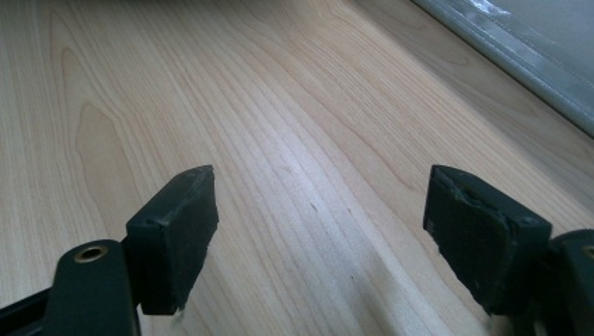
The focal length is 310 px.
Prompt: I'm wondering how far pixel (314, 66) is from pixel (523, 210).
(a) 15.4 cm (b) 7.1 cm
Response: (a)

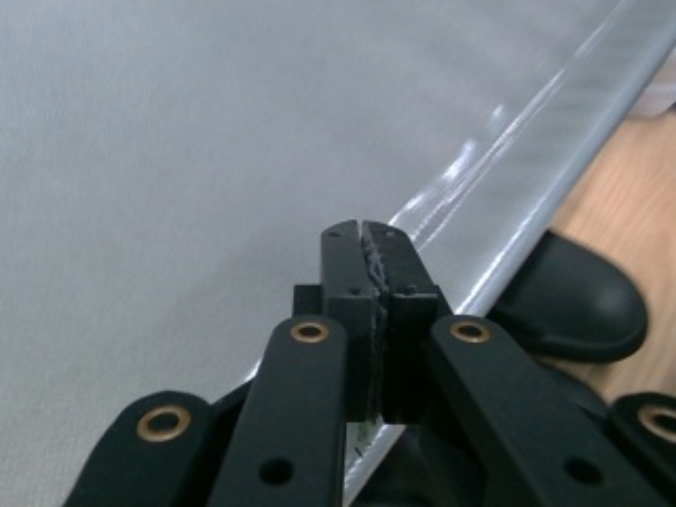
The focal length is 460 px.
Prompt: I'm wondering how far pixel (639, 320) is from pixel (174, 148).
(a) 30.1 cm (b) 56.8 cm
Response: (a)

